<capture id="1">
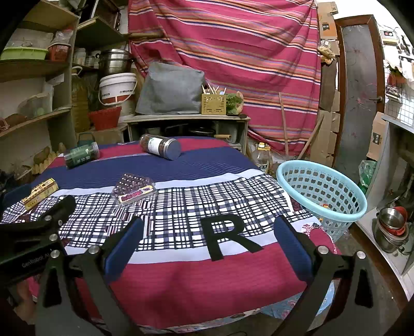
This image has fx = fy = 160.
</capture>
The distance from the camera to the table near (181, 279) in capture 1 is 14 centimetres.
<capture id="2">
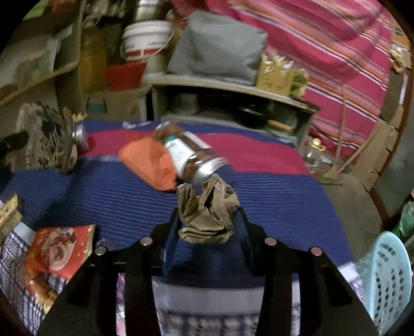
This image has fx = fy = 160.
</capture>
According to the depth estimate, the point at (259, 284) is 12 centimetres from the camera.
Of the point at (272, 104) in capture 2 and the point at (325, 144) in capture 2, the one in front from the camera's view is the point at (272, 104) in capture 2.
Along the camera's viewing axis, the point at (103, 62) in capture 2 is 60 centimetres out.
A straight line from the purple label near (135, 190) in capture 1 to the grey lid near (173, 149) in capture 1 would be 18 centimetres long.
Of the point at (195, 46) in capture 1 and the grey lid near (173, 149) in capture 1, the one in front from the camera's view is the grey lid near (173, 149) in capture 1.
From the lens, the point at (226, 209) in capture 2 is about 10 centimetres away.
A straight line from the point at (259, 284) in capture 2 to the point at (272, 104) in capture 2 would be 83 centimetres long.
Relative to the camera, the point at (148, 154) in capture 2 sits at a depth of 25 centimetres.
